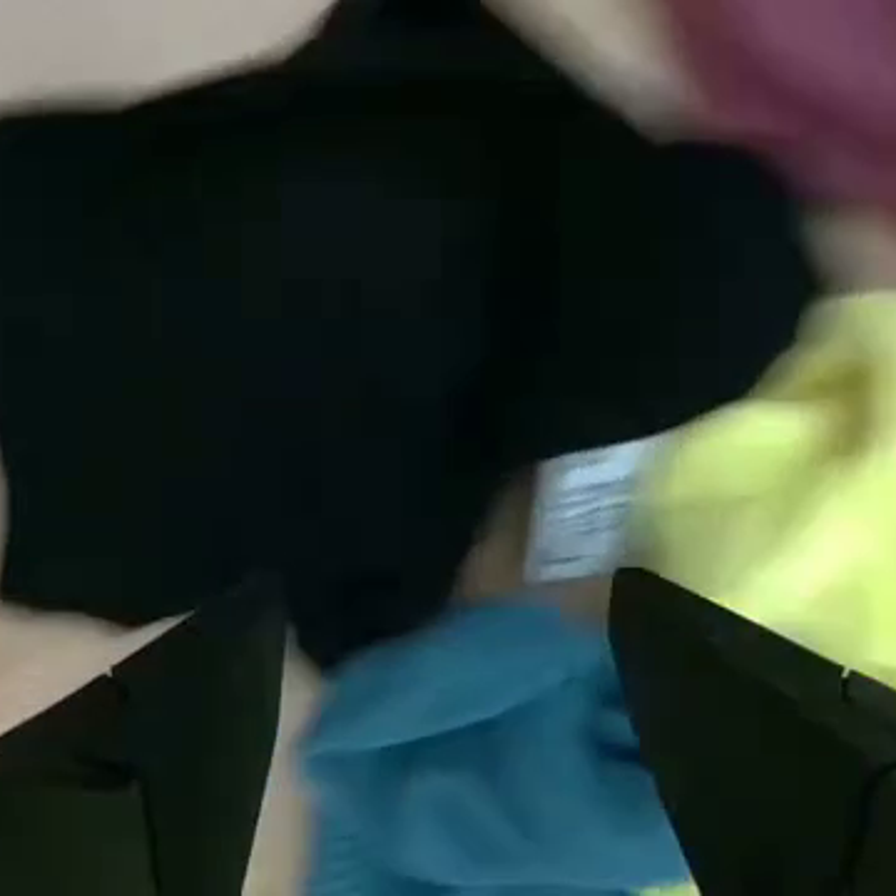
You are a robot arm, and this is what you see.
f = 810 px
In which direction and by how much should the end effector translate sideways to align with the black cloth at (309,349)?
1 in to the left.
